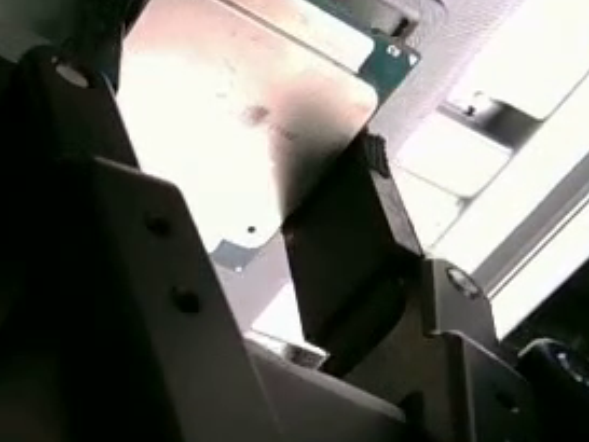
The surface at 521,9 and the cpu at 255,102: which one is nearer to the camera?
cpu at 255,102
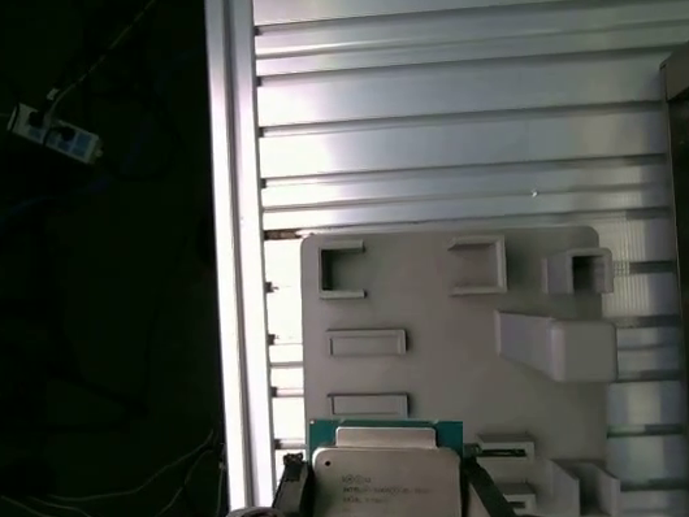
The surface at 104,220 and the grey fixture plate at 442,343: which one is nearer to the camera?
grey fixture plate at 442,343
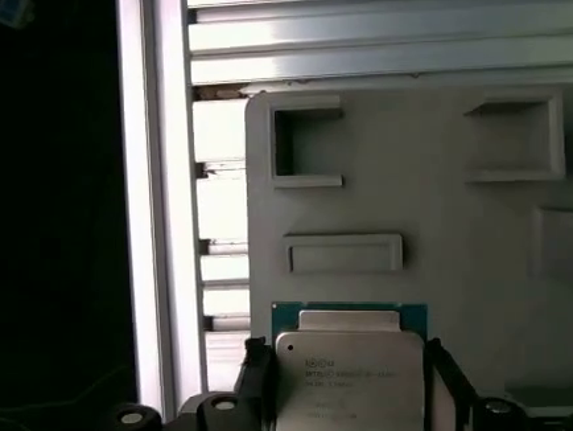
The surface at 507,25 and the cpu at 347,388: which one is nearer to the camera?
cpu at 347,388
